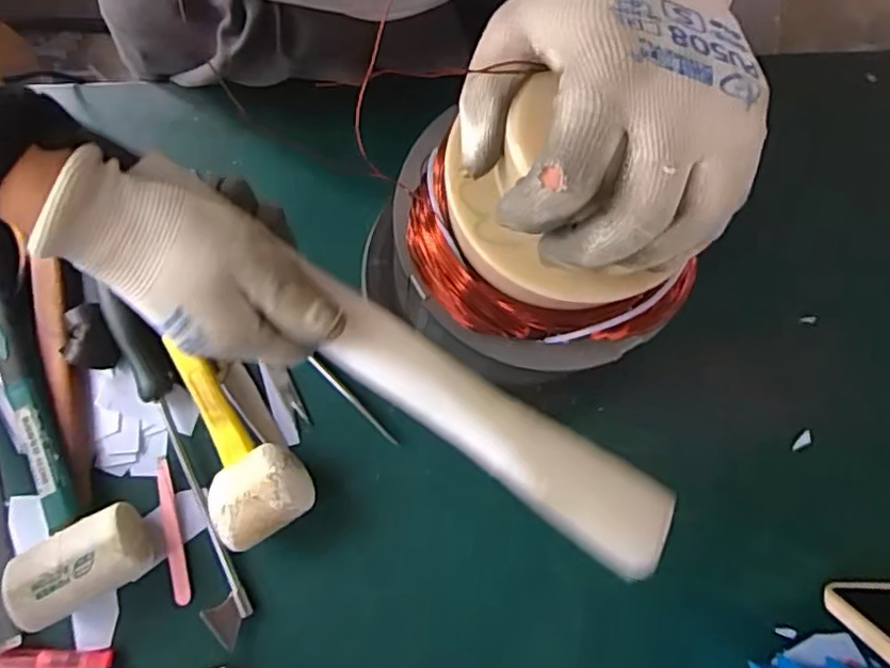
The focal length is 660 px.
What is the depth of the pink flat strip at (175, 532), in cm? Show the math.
Edge pixels: (159, 462), (184, 606)
Real span ≈ 9.7 cm
Apparent span = √((184 − 159)² + (606 − 462)²) = 146 px
Distance = focal length × real span / apparent span = 660 × 9.7 / 146 = 43.8 cm
